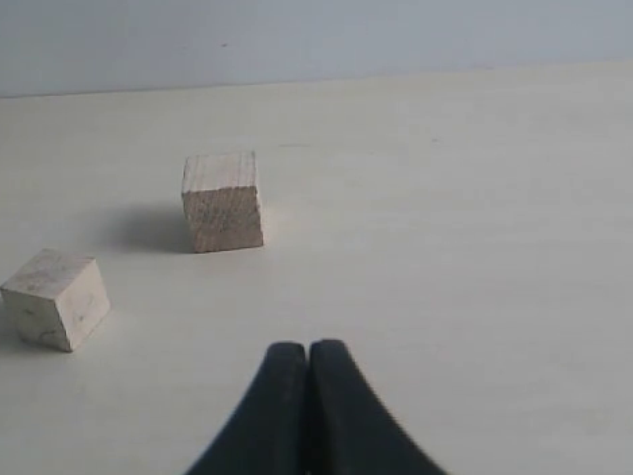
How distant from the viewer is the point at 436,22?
0.648 meters

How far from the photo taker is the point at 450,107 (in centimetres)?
61.0

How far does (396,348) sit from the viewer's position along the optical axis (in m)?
0.372

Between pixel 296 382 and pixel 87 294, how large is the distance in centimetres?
31.5

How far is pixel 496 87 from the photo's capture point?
638 millimetres

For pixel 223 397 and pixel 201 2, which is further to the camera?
pixel 201 2

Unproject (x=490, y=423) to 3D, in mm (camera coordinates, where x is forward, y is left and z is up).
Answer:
(329, -84, -89)

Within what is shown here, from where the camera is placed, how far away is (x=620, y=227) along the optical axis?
0.447m

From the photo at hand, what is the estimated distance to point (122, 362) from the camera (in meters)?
0.376

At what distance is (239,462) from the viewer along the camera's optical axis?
80 mm

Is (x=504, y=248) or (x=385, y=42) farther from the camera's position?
(x=385, y=42)

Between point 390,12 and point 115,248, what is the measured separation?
359 mm

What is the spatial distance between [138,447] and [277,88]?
16.97 inches

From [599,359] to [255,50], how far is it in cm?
45.4

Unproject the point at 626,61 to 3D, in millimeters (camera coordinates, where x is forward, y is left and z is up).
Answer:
(663, -306, 174)

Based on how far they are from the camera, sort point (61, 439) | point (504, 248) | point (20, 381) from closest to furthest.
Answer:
point (61, 439), point (20, 381), point (504, 248)

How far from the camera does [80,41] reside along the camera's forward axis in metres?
0.671
